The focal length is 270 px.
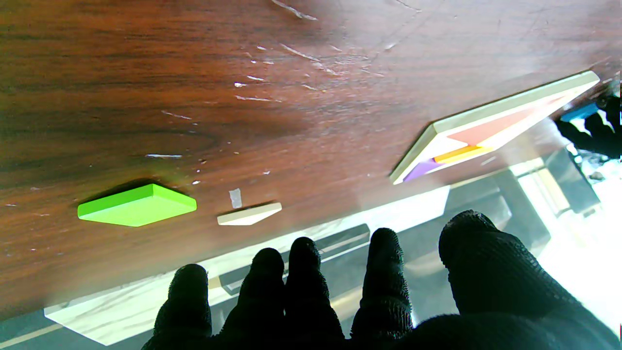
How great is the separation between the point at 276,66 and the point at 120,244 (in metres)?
0.262

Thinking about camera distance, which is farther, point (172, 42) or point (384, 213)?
point (384, 213)

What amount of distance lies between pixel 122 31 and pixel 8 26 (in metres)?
0.025

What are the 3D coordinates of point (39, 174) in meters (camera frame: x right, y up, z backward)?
(-0.125, 0.001, -0.121)

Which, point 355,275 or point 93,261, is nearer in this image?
point 93,261

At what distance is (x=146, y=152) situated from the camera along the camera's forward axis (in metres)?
0.134

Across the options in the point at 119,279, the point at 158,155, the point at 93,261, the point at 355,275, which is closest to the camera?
the point at 158,155

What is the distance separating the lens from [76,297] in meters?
0.468

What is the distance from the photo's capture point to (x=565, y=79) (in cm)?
23.4

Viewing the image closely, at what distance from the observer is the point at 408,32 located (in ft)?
0.376

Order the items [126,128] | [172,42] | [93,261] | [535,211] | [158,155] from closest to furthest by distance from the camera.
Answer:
[172,42] < [126,128] < [158,155] < [93,261] < [535,211]

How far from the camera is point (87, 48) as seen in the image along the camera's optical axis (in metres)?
0.076

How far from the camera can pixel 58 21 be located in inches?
2.65

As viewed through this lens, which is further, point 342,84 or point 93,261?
point 93,261

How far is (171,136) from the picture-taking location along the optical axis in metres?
0.129

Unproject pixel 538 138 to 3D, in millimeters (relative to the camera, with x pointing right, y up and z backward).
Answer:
(439, 71, -500)

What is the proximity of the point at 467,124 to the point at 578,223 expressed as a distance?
1042mm

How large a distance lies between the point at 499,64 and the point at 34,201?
0.285 m

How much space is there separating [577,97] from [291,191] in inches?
14.04

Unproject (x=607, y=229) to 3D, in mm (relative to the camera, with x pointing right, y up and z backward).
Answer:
(1042, -185, -902)

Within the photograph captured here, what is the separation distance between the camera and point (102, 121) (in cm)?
10.5

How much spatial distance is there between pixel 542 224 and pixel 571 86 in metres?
0.853

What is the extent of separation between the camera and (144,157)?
0.137 m
